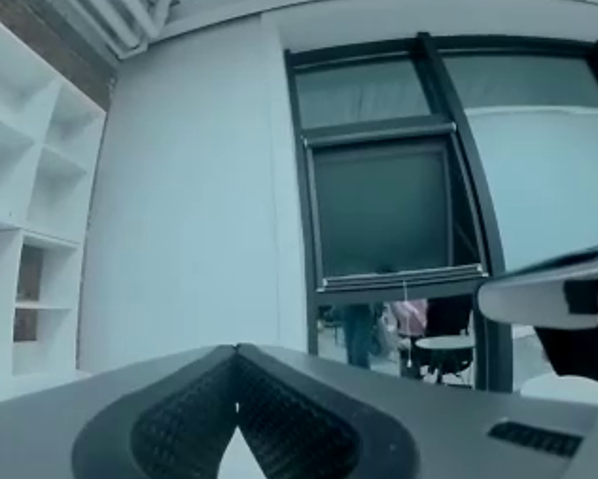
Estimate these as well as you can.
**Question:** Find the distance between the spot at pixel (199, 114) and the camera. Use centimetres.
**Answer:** It's about 136.7 cm away.

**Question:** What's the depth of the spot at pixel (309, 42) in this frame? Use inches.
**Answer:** Somewhere near 65.1 in.

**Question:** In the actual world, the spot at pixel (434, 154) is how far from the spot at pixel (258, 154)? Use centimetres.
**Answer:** Somewhere around 108.9 cm.

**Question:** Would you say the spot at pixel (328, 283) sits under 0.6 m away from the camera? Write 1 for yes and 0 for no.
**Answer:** 0

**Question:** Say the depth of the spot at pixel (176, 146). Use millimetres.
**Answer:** Roughly 1338 mm.

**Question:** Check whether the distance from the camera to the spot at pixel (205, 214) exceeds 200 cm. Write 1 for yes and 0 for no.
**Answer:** 0

